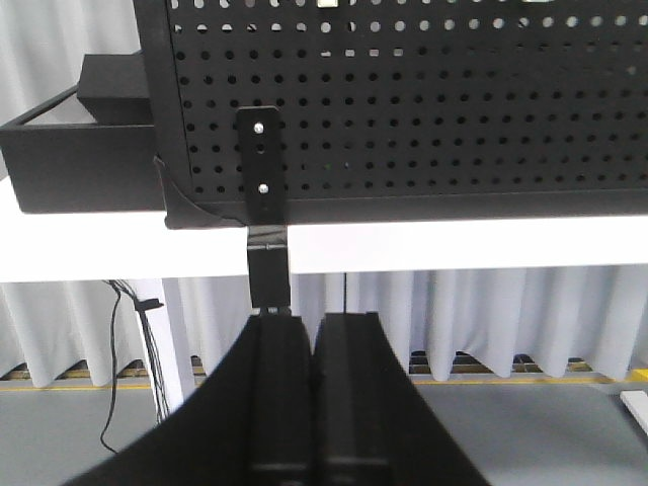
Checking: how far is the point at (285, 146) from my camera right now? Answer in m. Close to 0.367m.
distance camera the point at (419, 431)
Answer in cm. 7.6cm or so.
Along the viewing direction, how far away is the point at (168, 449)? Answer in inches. The depth is 2.7in.
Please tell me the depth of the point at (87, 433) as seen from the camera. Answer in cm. 125.0cm, roughly.
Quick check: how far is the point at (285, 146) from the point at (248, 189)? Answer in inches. It's about 1.7in.
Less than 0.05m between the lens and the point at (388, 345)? no
